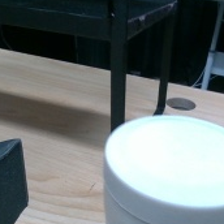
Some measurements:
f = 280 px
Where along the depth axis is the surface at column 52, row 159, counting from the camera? About 300 millimeters
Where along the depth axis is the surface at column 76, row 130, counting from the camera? About 351 millimeters
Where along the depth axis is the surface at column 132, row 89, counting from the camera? About 468 millimeters
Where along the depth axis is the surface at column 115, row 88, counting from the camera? About 205 millimeters
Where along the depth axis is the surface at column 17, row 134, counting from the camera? About 338 millimeters
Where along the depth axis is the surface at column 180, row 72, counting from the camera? About 1658 millimeters
